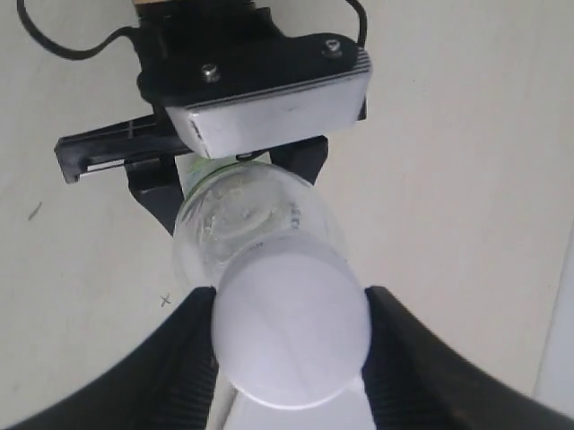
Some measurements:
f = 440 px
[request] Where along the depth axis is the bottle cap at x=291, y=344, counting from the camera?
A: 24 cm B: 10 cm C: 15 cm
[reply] B
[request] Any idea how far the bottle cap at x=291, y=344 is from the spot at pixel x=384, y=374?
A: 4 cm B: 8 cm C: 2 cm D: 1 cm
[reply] C
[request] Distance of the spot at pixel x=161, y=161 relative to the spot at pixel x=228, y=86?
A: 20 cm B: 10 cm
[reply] B
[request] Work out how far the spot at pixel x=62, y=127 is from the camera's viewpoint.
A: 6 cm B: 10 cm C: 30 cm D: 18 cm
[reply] C
